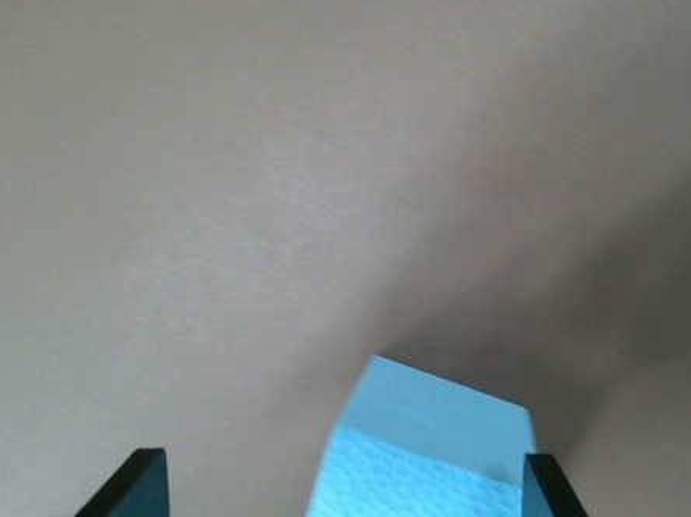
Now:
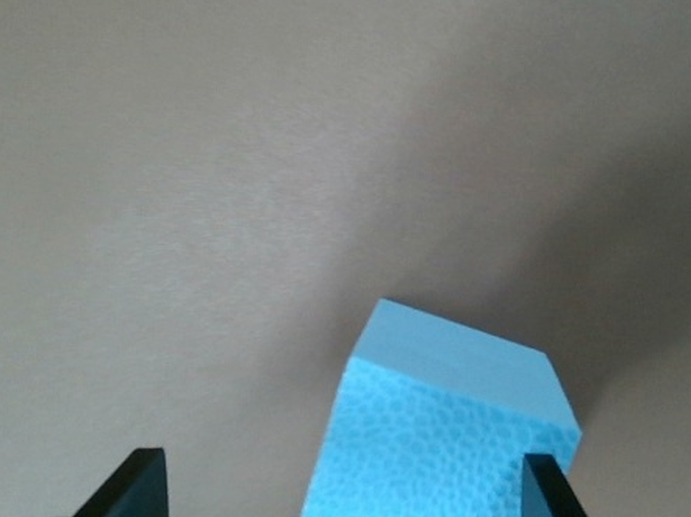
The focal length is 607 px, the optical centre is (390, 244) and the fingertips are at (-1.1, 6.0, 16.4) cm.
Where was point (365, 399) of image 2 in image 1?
[348, 462]
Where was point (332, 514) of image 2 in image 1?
out of view
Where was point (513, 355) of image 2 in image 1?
[492, 412]
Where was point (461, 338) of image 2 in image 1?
[444, 396]
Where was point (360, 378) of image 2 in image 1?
[344, 444]
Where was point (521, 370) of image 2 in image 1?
[497, 429]
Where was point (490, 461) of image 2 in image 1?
out of view
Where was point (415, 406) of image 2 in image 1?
[393, 470]
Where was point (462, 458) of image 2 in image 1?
out of view
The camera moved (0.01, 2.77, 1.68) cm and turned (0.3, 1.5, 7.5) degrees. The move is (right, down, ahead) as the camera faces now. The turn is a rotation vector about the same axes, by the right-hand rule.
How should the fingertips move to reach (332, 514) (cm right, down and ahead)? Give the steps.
In image 1: out of view, so can't triangulate
Depth ≈ 15.3 cm
Right of the camera = (x - centre x) * depth / focal length = (332 - 390) * 15.3 / 607 = -1.5 cm
Down from the camera = (y - centre y) * depth / focal length = (514 - 244) * 15.3 / 607 = 6.8 cm
Offset = (right, down, depth) - fingertips = (-1.5, 6.8, 15.3) - (-1.1, 6.0, 16.4) = (-0.4, 0.8, -1.1) cm
Is that point where the fingertips would close? yes
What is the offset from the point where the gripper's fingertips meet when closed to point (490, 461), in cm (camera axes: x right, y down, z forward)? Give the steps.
In image 1: out of view, so can't triangulate
Depth ≈ 14.6 cm
Right of the camera = (x - centre x) * depth / focal length = (490 - 390) * 14.6 / 607 = 2.4 cm
Down from the camera = (y - centre y) * depth / focal length = (461 - 244) * 14.6 / 607 = 5.2 cm
Offset = (right, down, depth) - fingertips = (2.4, 5.2, 14.6) - (-1.1, 6.0, 16.4) = (3.5, -0.8, -1.8) cm
Is that point where the fingertips would close? maybe
